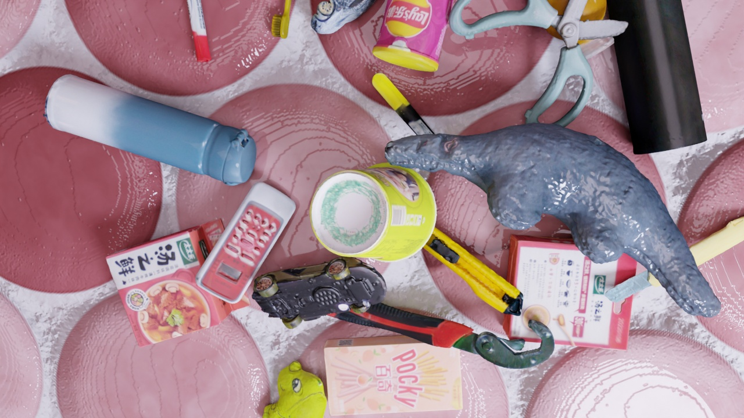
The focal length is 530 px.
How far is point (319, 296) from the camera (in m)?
0.568
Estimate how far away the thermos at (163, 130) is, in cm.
58.7
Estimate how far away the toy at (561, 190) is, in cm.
54.1
